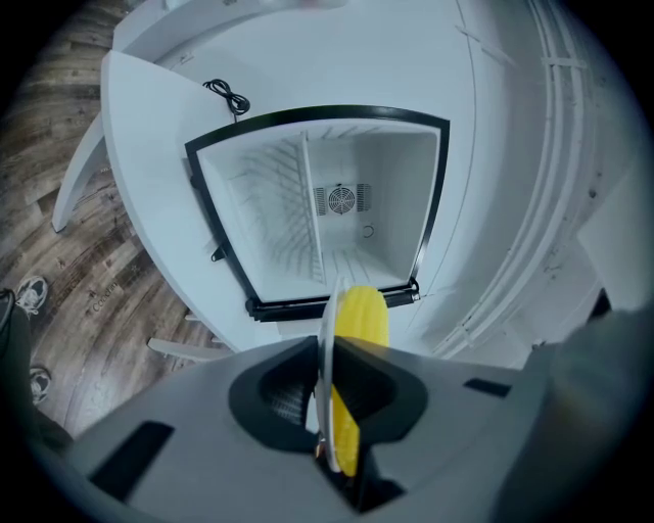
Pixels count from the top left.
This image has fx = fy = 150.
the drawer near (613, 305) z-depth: Not in this picture.
